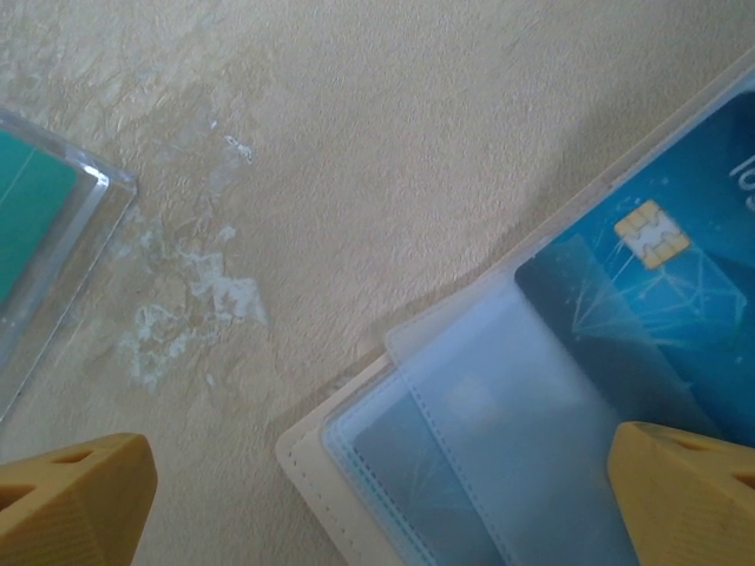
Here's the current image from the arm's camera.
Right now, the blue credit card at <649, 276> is 6.5 cm from the gripper tips.
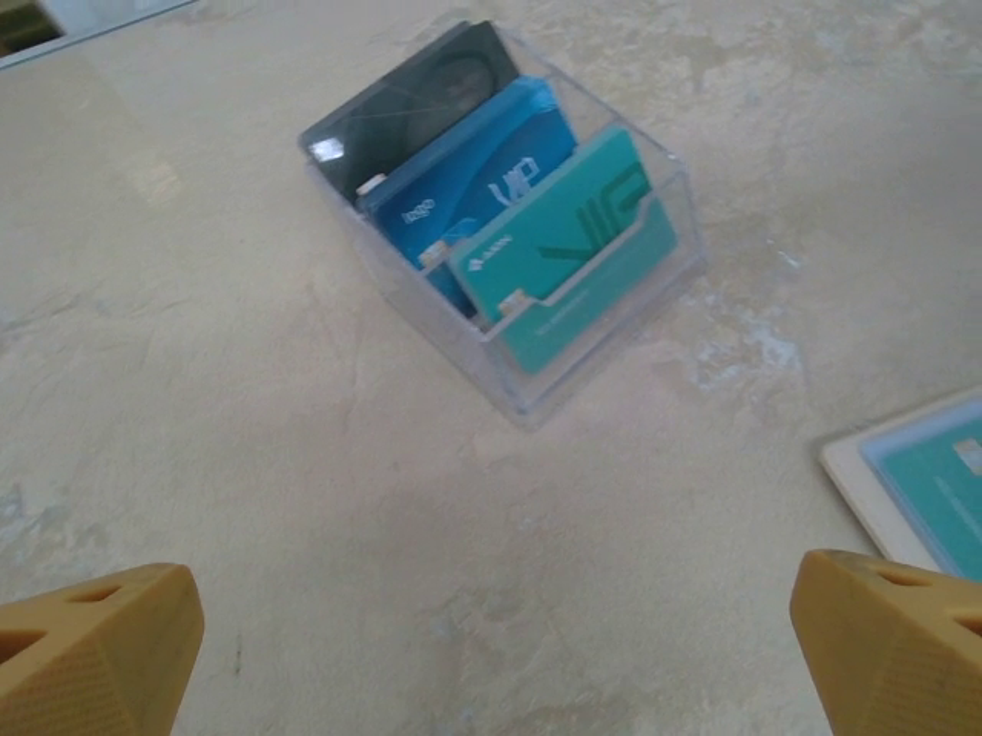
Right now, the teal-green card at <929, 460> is 17.9 cm from the gripper tips.
